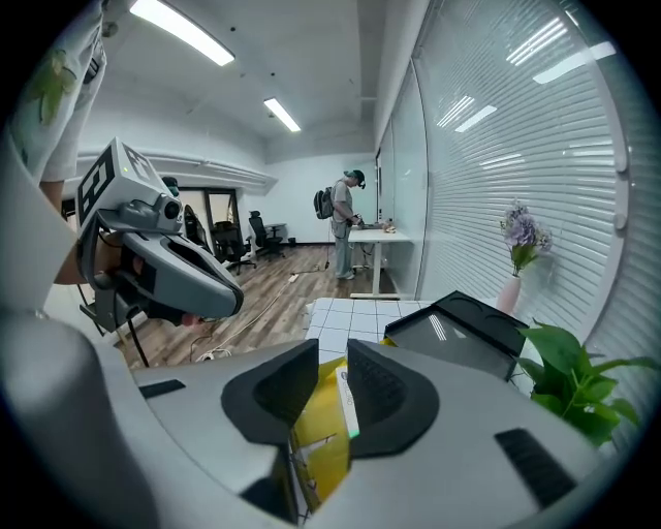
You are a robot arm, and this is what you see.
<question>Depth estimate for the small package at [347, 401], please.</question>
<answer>Approximately 0.143 m.</answer>
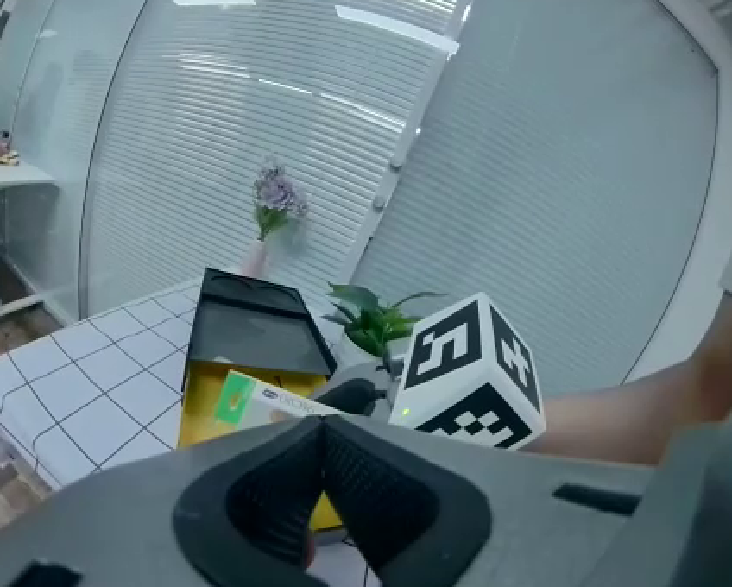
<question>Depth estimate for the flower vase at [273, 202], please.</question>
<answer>Approximately 0.526 m.</answer>
